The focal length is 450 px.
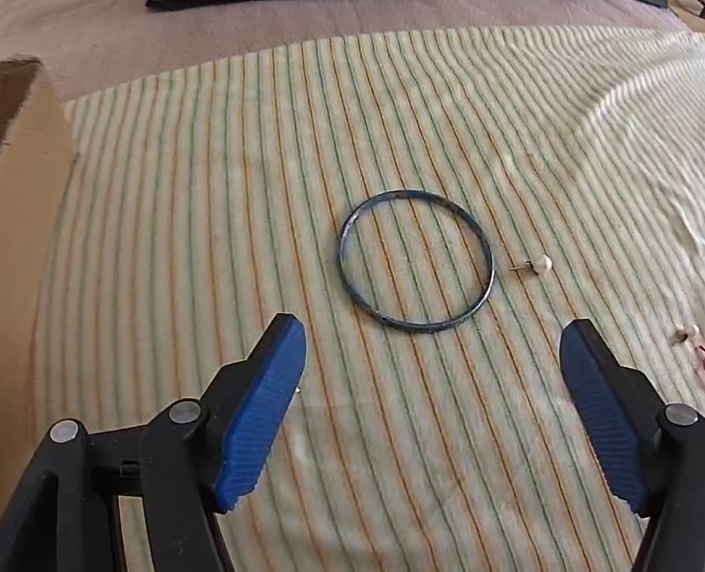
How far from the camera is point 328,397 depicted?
167mm

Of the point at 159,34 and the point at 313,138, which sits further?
the point at 159,34

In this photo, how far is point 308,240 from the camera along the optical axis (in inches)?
7.77

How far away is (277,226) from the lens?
0.655ft

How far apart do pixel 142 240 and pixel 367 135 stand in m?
0.13

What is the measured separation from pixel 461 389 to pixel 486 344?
0.90 inches

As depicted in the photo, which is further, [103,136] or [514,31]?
[514,31]

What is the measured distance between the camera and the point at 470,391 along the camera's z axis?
0.557 ft

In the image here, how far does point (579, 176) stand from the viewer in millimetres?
219

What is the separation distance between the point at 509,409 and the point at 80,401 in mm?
175

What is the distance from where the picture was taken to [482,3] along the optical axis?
314mm

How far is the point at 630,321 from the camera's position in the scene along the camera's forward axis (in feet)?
0.60

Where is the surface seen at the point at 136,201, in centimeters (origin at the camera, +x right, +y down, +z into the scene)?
(-11.0, -3.7, 20.3)

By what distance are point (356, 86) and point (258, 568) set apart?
0.25m

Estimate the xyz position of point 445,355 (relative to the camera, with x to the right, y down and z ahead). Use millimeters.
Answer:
(36, 28, 177)

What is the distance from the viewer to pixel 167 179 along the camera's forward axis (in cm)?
20.9

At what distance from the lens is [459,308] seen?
0.608ft

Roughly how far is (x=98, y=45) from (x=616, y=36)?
443mm

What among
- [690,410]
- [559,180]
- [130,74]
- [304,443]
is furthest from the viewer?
[130,74]

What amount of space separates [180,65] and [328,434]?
0.785 ft

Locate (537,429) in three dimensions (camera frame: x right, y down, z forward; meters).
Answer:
(0.071, 0.060, 0.162)

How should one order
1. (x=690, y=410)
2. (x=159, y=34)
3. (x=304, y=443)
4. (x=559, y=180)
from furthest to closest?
(x=159, y=34) > (x=559, y=180) > (x=304, y=443) > (x=690, y=410)
